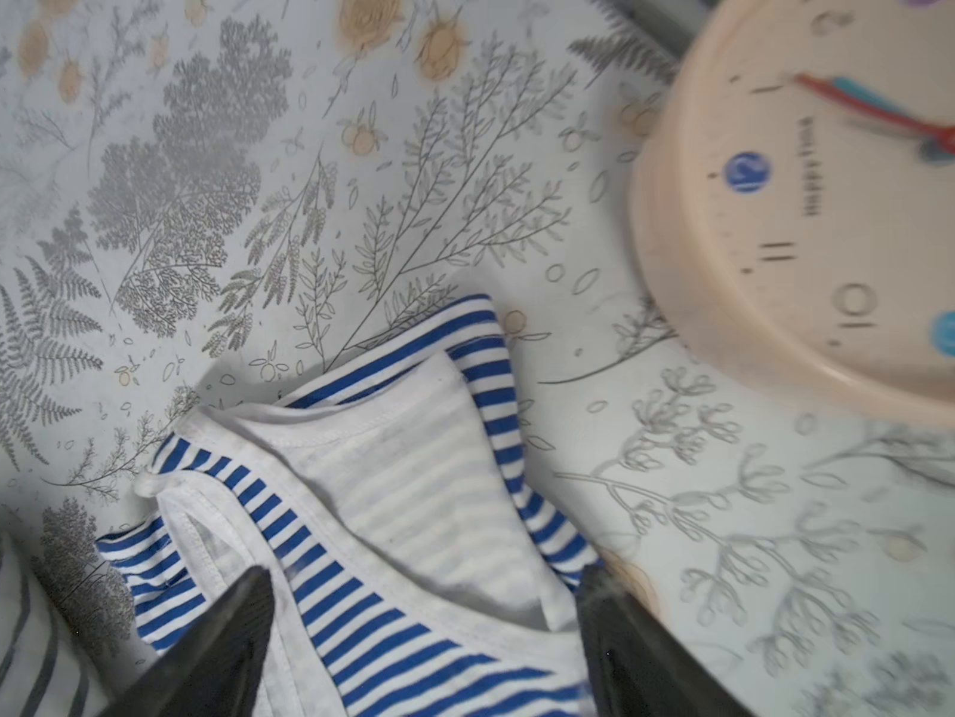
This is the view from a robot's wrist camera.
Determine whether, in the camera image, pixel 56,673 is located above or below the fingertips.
Below
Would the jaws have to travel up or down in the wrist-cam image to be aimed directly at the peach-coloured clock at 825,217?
Up
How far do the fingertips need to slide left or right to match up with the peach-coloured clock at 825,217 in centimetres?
Right 10.0 cm
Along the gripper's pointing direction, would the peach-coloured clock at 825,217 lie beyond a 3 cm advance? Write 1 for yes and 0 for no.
1
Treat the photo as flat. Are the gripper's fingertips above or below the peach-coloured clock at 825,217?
Below
